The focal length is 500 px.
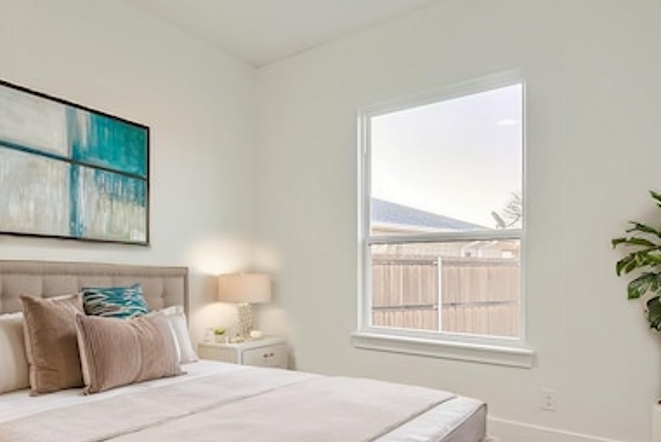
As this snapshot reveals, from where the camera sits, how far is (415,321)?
3.72 m

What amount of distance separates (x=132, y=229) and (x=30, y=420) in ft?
5.85

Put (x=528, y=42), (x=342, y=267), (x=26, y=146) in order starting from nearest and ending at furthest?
(x=26, y=146) → (x=528, y=42) → (x=342, y=267)

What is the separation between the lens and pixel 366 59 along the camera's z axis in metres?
3.98

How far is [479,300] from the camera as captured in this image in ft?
11.4

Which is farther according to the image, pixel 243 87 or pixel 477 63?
pixel 243 87

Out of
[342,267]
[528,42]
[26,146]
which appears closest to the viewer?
[26,146]

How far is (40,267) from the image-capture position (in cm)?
271

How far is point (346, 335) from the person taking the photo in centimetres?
388

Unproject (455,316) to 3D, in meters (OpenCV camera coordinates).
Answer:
(0.86, 0.68, 3.55)

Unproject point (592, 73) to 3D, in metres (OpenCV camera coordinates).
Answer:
(1.48, -0.83, 3.12)

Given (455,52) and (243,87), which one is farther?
(243,87)

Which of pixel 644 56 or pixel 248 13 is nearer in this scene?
pixel 644 56

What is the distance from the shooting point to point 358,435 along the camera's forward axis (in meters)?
1.67

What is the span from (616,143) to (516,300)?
41.8 inches

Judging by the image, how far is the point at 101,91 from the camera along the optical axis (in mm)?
3252

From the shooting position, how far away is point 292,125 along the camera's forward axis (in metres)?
4.33

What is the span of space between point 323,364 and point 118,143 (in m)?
2.26

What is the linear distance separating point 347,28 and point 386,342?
238 centimetres

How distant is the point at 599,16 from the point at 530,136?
72 cm

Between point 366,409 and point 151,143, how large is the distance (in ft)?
8.26

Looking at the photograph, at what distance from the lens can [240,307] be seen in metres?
4.08

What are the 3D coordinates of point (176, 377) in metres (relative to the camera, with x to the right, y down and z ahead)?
(-0.83, 0.84, 2.55)
